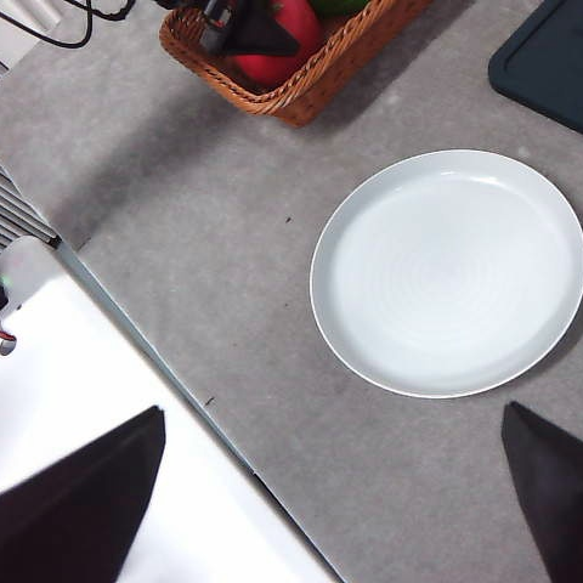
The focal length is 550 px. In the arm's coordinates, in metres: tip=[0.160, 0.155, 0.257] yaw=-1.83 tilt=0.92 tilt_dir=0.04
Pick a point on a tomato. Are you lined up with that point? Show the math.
Tomato: at (301, 29)
Going straight down, the gripper lands at: (479, 524)
Gap right in the picture ≈ -0.095 m
Gap up in the picture ≈ 0.389 m
Picture right, in the arm's axes = (cos(yaw), sin(yaw)) = (cos(-1.83), sin(-1.83)) = (-0.256, -0.967)
Picture up, in the arm's axes = (-sin(yaw), cos(yaw)) = (0.967, -0.256)
Move = gap right * picture right + gap up * picture up = -0.095 * (-0.256, -0.967) + 0.389 * (0.967, -0.256) = (0.400, -0.008) m
Target = tip + move = (0.160, 0.155) + (0.400, -0.008) = (0.560, 0.147) m
Distance to move = sqrt(0.400^2 + (-0.008)^2) = 0.400 m
Lined up (within 0.02 m)? 0.400 >= 0.02, so no
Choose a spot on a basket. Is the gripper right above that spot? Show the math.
Basket: at (338, 67)
Going straight down, the gripper lands at: (479, 524)
Gap right in the picture ≈ -0.069 m
Gap up in the picture ≈ 0.352 m
Picture right, in the arm's axes = (cos(yaw), sin(yaw)) = (cos(-1.83), sin(-1.83)) = (-0.256, -0.967)
Picture up, in the arm's axes = (-sin(yaw), cos(yaw)) = (0.967, -0.256)
Move = gap right * picture right + gap up * picture up = -0.069 * (-0.256, -0.967) + 0.352 * (0.967, -0.256) = (0.358, -0.023) m
Target = tip + move = (0.160, 0.155) + (0.358, -0.023) = (0.518, 0.132) m
Distance to move = sqrt(0.358^2 + (-0.023)^2) = 0.359 m
Lined up (within 0.02 m)? 0.359 >= 0.02, so no
